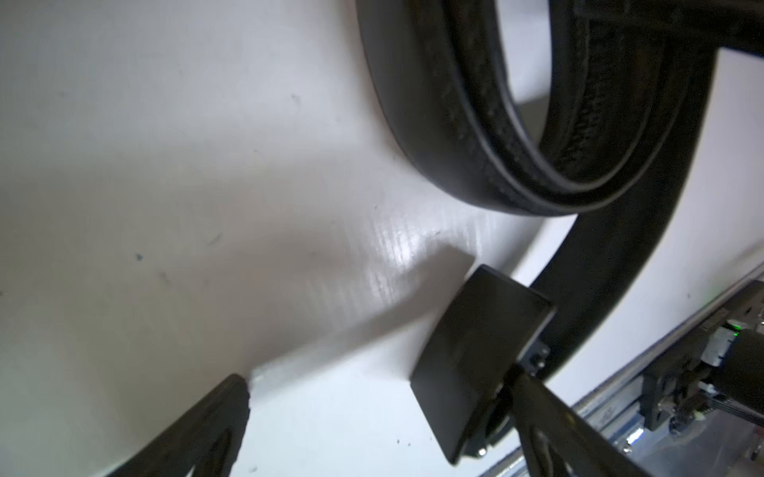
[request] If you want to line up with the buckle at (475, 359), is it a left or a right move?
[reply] Easy: right.
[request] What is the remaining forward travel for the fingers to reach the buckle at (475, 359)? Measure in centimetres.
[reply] The buckle at (475, 359): 1.1cm.
